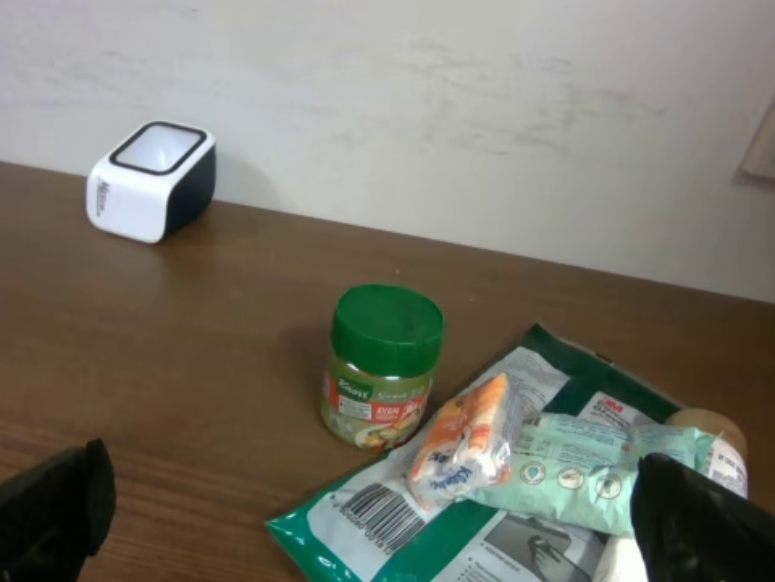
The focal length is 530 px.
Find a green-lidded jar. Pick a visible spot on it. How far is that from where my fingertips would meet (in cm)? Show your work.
Where the fingertips would meet: at (359, 481), depth ~ 9.5 cm
Green-lidded jar: at (388, 320), depth ~ 29.8 cm
Forward = object depth - fingertip depth = 29.8 - 9.5 = 20.3 cm
Right of the fingertips ~ 1.6 cm
Down from the fingertips ~ -1.7 cm
Distance = sqrt(forward**2 + right**2 + down**2) = sqrt(20.3**2 + 1.6**2 + (-1.7)**2) = 20.4 cm
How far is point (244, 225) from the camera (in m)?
0.579
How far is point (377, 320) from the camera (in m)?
0.296
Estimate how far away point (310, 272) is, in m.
0.508
